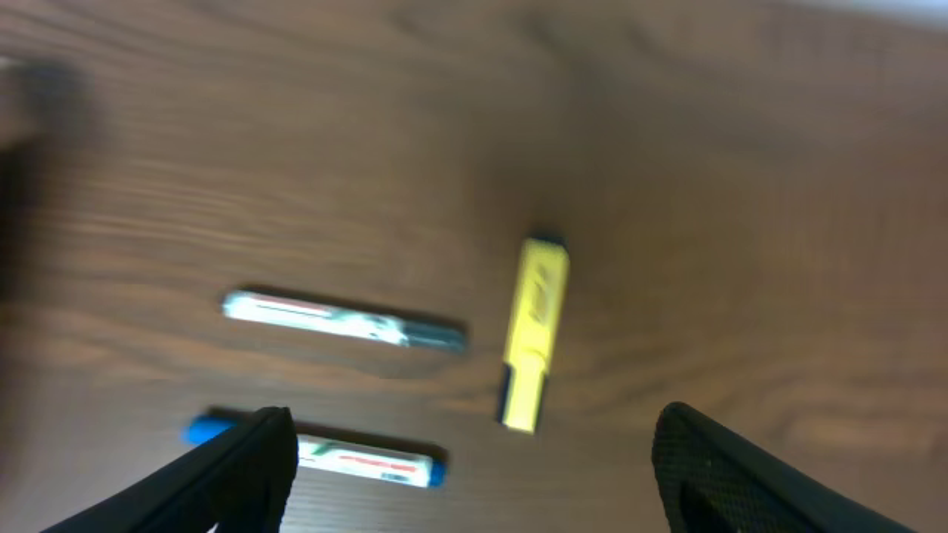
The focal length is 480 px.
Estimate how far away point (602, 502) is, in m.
0.28
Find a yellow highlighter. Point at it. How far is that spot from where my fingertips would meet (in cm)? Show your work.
Where the fingertips would meet: pixel (468, 440), depth ≈ 9.5 cm
Yellow highlighter: pixel (544, 259), depth ≈ 29.2 cm
Forward = object depth − fingertip depth = 29.2 − 9.5 = 19.7 cm
Right of the fingertips ≈ 4.5 cm
Down from the fingertips ≈ -3.8 cm
Distance = √(forward² + right² + down²) = √(19.7² + 4.5² + (-3.8)²) = 20.6 cm
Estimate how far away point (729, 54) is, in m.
0.36
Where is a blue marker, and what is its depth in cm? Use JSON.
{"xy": [409, 468], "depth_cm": 25.7}
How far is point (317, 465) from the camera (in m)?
0.26
